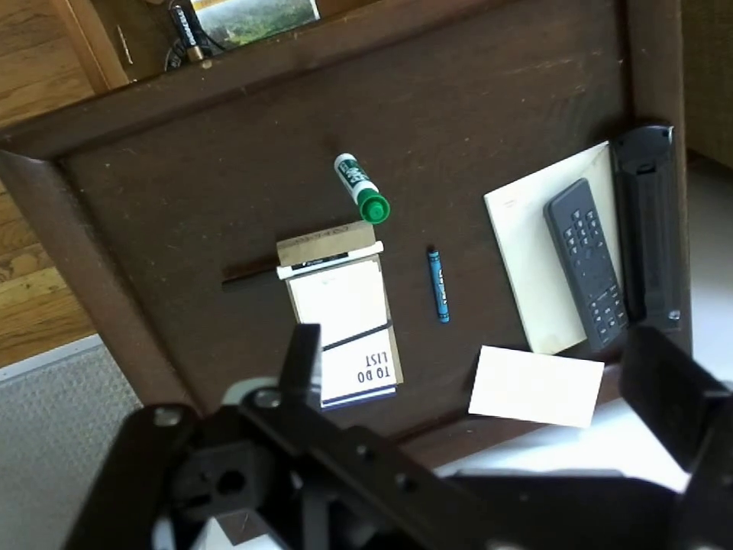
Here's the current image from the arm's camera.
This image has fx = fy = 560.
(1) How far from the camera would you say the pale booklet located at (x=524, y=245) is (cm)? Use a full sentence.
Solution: The camera sees the pale booklet located at (x=524, y=245) at a depth of 50.4 cm.
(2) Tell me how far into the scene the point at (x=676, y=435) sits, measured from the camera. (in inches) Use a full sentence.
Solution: Along the camera's viewing axis, the point at (x=676, y=435) is 5.2 in out.
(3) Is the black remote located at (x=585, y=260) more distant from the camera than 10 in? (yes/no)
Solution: yes
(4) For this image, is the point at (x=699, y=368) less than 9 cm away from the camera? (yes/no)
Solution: no
